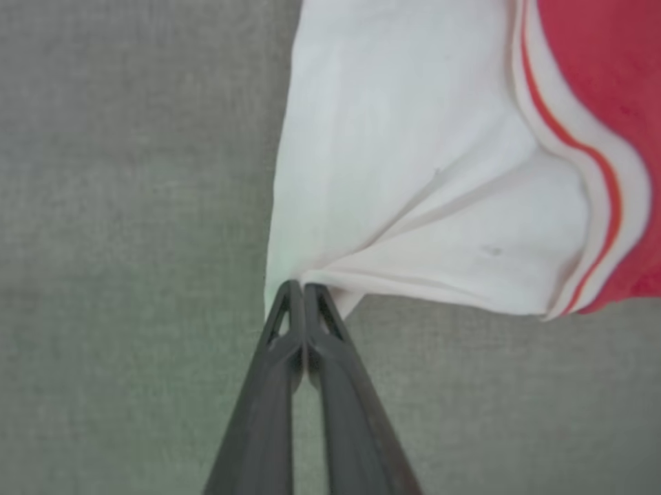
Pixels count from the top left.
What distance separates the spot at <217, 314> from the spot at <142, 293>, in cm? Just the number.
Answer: 3.0
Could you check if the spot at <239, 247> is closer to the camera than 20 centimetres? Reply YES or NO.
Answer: YES
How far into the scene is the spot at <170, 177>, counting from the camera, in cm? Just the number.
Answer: 12.0
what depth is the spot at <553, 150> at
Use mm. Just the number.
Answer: 131
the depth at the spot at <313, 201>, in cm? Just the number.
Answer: 11.9
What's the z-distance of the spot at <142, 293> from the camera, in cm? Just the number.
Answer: 12.4
